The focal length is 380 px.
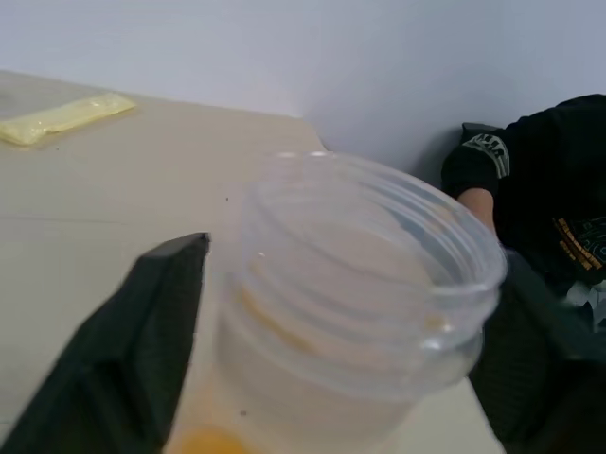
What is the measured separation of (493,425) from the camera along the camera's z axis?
0.227 feet

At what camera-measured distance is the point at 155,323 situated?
65mm

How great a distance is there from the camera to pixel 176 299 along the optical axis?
0.074 meters

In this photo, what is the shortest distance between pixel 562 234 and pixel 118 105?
34.80 inches

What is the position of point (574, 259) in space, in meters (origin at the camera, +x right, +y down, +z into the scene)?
(0.597, 0.073, 0.793)

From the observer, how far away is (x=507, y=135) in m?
0.797

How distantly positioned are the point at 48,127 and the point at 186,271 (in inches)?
16.20

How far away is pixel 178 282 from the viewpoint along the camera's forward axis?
75 mm

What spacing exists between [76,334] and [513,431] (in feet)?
0.260

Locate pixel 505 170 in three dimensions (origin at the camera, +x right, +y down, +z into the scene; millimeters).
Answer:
(438, -116, 779)

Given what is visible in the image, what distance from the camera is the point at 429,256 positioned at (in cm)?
8.4

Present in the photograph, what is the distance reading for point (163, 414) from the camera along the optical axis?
68mm

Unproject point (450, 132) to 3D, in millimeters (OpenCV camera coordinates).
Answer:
(347, -212, 843)

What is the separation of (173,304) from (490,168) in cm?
82.4

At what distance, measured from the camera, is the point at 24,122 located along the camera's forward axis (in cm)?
38.0

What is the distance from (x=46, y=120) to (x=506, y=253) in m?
0.466

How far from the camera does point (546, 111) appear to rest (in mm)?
785
